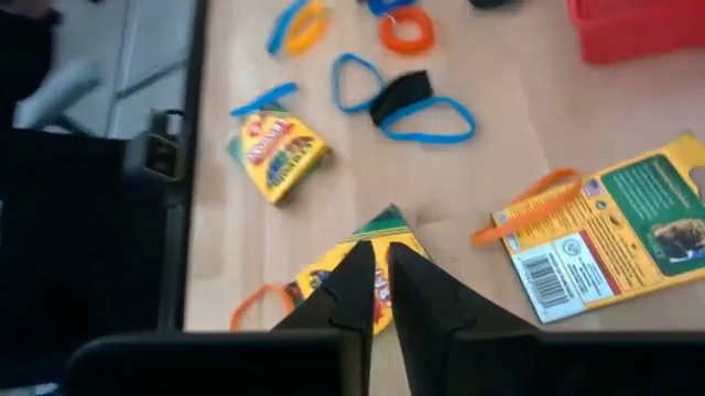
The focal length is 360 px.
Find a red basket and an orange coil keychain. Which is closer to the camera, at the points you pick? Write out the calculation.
Red basket: pixel (630, 29), depth ≈ 20.1 cm
Orange coil keychain: pixel (394, 18), depth ≈ 33.0 cm
Depths: 20.1 < 33.0
Closer to the camera: red basket
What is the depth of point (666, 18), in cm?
19.3
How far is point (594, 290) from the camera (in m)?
0.198
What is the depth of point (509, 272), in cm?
22.8
